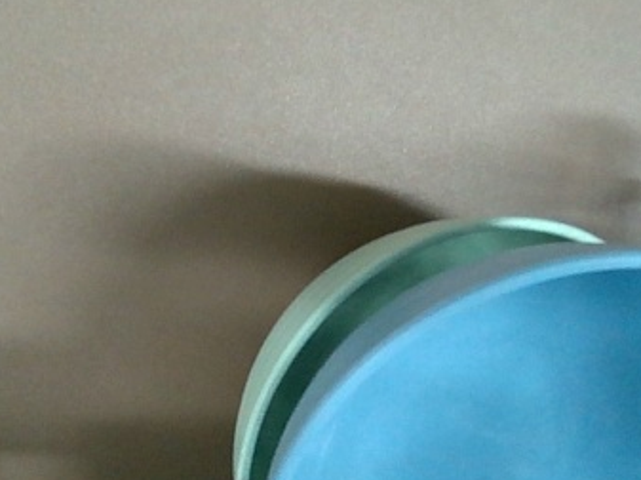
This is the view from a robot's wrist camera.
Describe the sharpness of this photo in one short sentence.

The photo is somewhat soft and grainy, without crisp detail.

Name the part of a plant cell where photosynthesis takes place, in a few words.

The chloroplast

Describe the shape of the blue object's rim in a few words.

Curved, like part of a circle

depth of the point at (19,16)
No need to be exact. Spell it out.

Nineteen centimetres.

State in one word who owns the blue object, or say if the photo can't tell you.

Unknown

